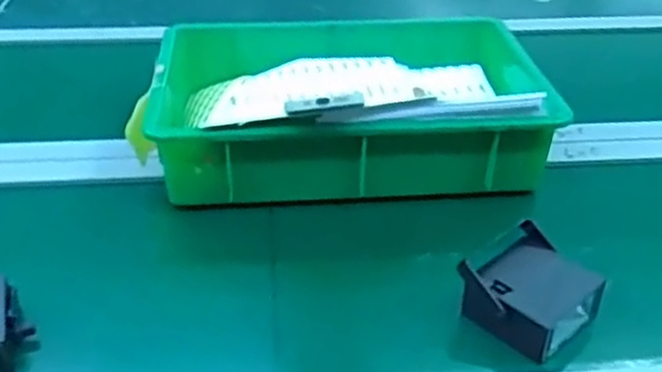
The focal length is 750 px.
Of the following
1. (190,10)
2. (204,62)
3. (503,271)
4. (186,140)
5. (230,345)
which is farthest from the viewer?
(190,10)

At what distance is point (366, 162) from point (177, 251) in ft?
0.767

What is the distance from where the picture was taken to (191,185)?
0.728 metres

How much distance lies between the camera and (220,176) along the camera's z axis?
721 mm

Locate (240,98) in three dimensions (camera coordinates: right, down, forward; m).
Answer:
(-0.101, -0.097, 0.827)

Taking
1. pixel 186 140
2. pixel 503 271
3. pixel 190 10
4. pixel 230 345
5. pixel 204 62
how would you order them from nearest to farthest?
pixel 503 271 < pixel 186 140 < pixel 230 345 < pixel 204 62 < pixel 190 10

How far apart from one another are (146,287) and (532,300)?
0.428 meters

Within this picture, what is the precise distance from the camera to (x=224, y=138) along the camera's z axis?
69.6 cm

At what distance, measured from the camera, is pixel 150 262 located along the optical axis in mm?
814

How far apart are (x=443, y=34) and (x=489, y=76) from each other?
0.079 metres

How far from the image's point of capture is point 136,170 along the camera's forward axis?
0.780 meters

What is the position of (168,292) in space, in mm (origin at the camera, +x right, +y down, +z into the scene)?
(-177, 116, 813)

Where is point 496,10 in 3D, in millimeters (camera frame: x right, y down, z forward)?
(282, -299, 1269)

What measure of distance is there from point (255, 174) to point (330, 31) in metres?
0.283

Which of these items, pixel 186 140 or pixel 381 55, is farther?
pixel 381 55

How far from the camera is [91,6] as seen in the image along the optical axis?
119.4 cm

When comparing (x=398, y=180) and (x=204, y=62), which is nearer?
(x=398, y=180)

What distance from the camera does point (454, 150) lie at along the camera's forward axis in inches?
28.80

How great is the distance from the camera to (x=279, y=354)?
2.550ft

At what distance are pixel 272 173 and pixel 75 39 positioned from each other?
23.09 inches

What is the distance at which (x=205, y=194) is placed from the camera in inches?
28.86

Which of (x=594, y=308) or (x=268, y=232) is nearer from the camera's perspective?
(x=594, y=308)

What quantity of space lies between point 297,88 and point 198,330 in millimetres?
297
